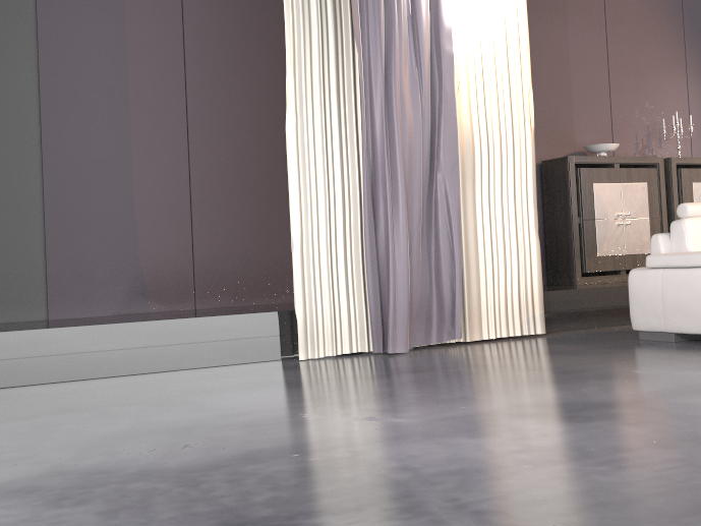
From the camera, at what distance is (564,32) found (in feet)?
26.2

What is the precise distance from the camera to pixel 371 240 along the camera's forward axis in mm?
5548

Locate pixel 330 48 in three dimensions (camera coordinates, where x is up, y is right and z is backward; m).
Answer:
(1.35, -0.13, -5.62)

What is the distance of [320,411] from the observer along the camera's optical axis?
3541mm

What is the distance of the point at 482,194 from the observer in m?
6.12

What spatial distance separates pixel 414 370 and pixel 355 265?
3.80 ft

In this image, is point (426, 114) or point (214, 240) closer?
point (426, 114)

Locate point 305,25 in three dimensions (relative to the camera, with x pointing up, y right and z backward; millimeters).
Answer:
(1466, -277, -5525)

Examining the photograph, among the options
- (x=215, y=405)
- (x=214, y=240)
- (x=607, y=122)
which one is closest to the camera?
(x=215, y=405)

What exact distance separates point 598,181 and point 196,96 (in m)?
3.43

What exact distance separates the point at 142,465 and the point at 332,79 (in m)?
3.42

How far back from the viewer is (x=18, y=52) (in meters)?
5.88

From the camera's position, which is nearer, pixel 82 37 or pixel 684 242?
pixel 684 242

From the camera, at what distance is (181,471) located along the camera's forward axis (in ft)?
8.54

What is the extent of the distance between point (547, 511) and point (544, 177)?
19.6 ft

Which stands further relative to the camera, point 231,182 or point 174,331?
point 231,182

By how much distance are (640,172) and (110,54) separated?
4522 millimetres

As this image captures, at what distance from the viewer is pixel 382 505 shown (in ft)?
7.02

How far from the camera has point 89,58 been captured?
6069 mm

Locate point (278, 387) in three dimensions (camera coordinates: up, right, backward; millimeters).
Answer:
(-591, -345, -4325)

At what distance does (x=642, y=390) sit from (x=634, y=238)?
14.1 ft

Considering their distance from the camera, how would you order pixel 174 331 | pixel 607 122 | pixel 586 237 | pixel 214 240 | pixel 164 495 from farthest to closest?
pixel 607 122 > pixel 586 237 > pixel 214 240 > pixel 174 331 > pixel 164 495

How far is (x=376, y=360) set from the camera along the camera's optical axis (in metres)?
5.27
